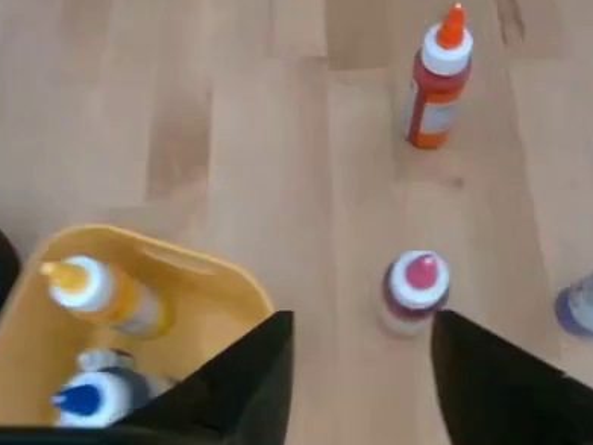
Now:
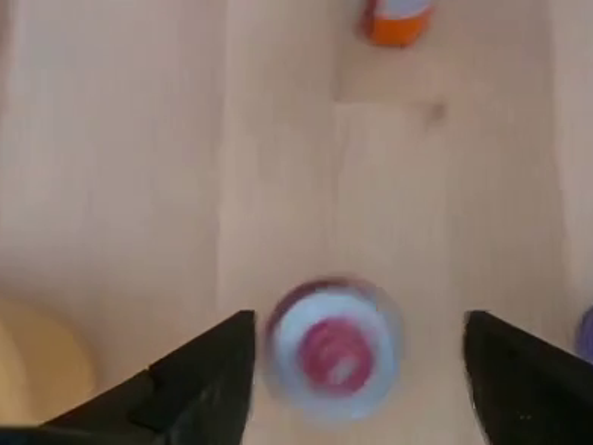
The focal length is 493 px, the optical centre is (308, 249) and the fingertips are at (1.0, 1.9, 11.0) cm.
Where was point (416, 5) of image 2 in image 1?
[443, 125]
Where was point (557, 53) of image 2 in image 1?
[526, 146]
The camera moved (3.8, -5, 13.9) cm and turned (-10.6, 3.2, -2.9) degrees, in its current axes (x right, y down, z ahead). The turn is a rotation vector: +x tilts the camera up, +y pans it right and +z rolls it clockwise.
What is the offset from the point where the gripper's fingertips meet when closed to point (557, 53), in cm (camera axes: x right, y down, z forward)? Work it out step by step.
In image 1: (526, 146)
Lens distortion: small
Corrected for the turn = (526, 146) rotated by (10.6, -3.2, 2.9) degrees = (512, 61)
Disparity in x = 512 - 557 = -45 px
Pixels from centre = 512 - 308 = 204 px
Depth = (focal length * move right - pixels from centre * move ahead) / disparity = (493 * 3.8 - 204 * 13.9) / (-45) = (1873.4 - 2835.6) / (-45) = -962.2 / (-45) = 21.4 cm
Right of the camera = (x - centre x) * depth / focal length = (557 - 308) * 21.4 / 493 = 10.8 cm
Down from the camera = (y - centre y) * depth / focal length = (53 - 249) * 21.4 / 493 = -8.5 cm
From the fingertips = (right, down, depth) - fingertips = (10.8, -8.5, 21.4) - (1.0, 1.9, 11.0) = (9.8, -10.4, 10.4) cm
Would closing now pinch that exact spot? no
